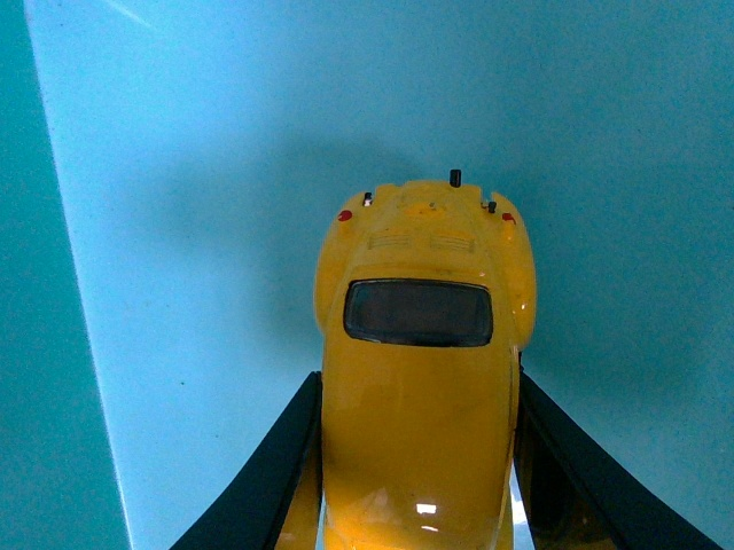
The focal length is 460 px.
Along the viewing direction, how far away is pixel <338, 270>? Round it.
9 cm
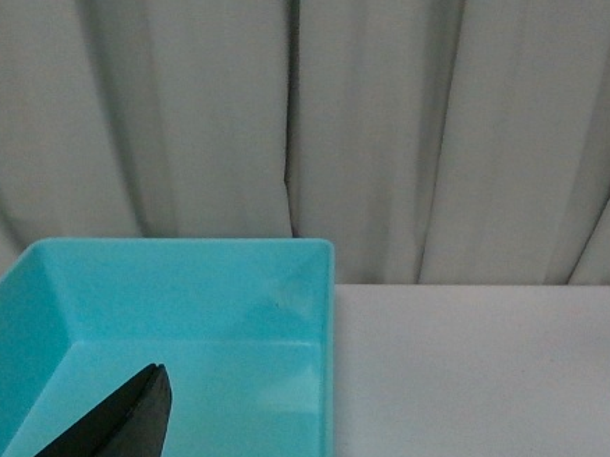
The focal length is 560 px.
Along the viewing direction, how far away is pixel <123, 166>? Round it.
50 cm
